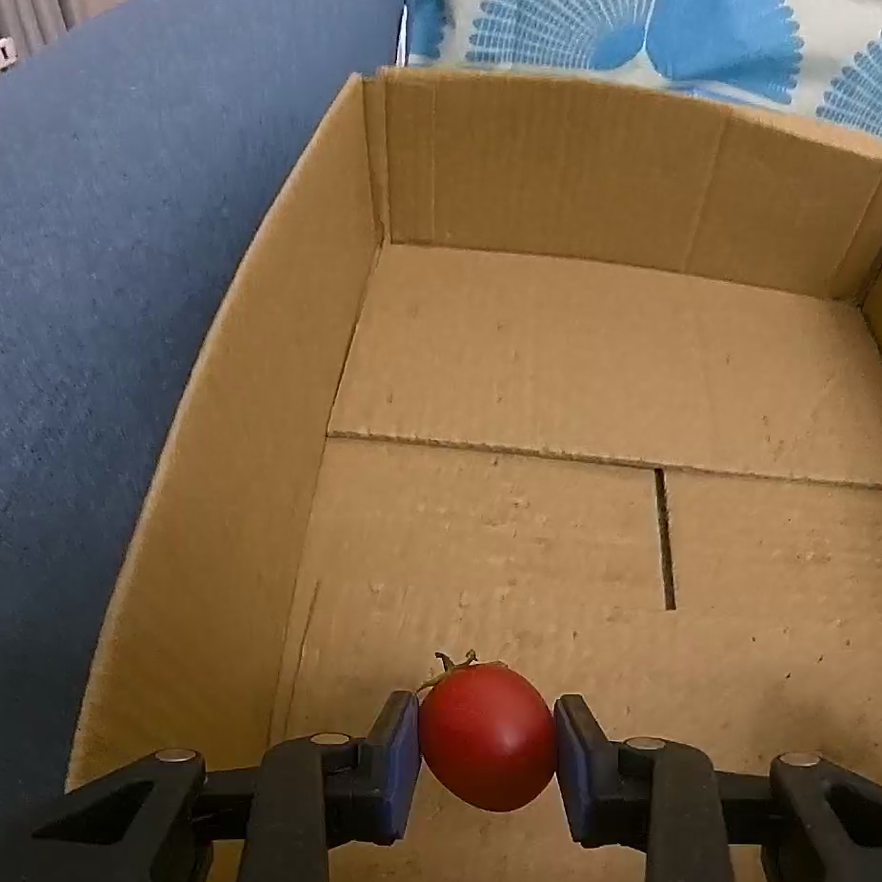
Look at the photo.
Prompt: Estimate the red tomato located at (487,729)'s real width, not how big it looks in the image. Report lengths in cm. Answer in JSON.
Response: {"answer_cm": 3.1}

Prompt: Of the red tomato located at (487,729) and the cardboard box, which sits deeper in the scene? Answer in JSON.
Response: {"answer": "cardboard box"}

Prompt: What is the distance between the red tomato located at (487,729) and the cardboard box located at (677,407), measured point to point? Report lengths in cm. Answer in JSON.
Response: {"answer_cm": 20.5}

